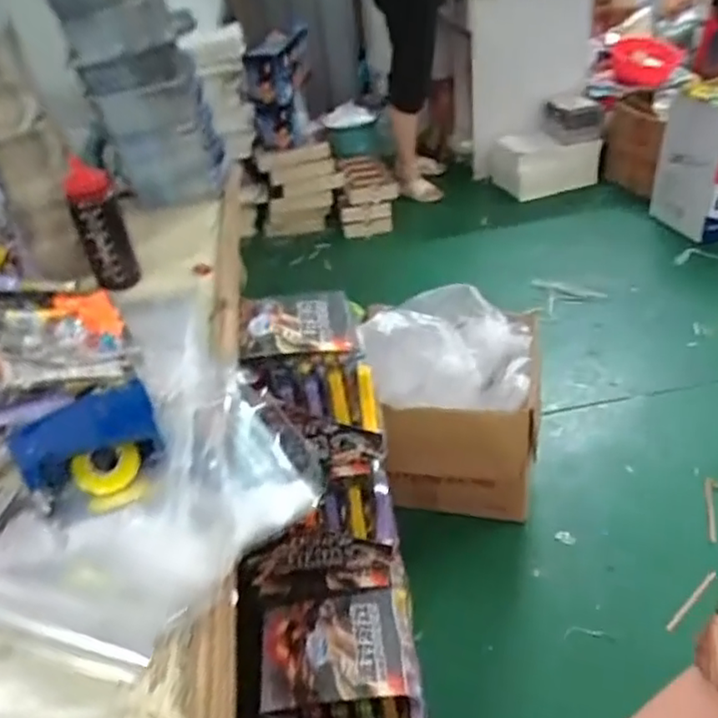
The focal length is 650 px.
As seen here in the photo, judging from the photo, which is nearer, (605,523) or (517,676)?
(517,676)

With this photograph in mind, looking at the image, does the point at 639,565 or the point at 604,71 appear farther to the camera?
the point at 604,71

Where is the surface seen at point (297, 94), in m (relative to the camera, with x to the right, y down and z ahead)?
(-0.217, -0.936, 2.286)

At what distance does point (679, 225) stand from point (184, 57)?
1871mm

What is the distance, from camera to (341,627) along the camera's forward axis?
92.2cm

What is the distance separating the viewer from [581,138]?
2396 millimetres

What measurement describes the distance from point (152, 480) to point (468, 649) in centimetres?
72.2

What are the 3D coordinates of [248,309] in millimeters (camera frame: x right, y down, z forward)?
(-152, -68, 889)

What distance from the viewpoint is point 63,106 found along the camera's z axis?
1.12 meters

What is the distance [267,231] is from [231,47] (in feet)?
2.12

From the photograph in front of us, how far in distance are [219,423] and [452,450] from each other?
2.057 ft

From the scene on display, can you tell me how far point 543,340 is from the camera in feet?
5.83

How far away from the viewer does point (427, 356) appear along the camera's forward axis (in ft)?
3.69

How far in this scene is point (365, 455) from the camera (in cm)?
91.4

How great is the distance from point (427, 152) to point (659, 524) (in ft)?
6.22

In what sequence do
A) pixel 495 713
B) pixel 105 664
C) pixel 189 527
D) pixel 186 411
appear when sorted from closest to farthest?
1. pixel 105 664
2. pixel 189 527
3. pixel 186 411
4. pixel 495 713

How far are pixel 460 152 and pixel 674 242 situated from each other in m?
1.01

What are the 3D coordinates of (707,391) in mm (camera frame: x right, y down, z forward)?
(830, 77, 1537)

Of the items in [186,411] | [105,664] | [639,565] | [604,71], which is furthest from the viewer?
[604,71]

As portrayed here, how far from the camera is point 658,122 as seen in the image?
2251mm

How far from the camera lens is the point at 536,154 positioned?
96.27 inches

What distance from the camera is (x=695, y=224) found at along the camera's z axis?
7.383ft
